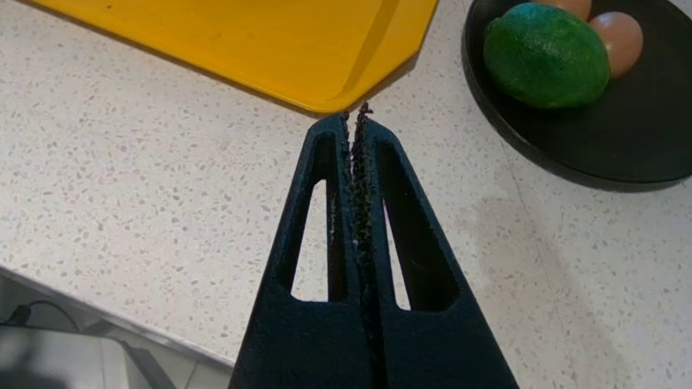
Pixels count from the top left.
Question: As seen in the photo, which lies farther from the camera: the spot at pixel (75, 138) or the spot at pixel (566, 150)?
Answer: the spot at pixel (566, 150)

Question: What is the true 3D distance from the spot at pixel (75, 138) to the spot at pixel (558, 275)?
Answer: 12.5 inches

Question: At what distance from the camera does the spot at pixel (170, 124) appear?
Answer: 14.1 inches

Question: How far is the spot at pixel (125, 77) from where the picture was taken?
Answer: 14.4 inches

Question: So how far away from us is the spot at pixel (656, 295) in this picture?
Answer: 14.8 inches

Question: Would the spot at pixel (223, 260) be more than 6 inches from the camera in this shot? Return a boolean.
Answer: true

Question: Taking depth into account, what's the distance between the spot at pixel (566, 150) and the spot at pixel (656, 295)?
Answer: 4.2 inches

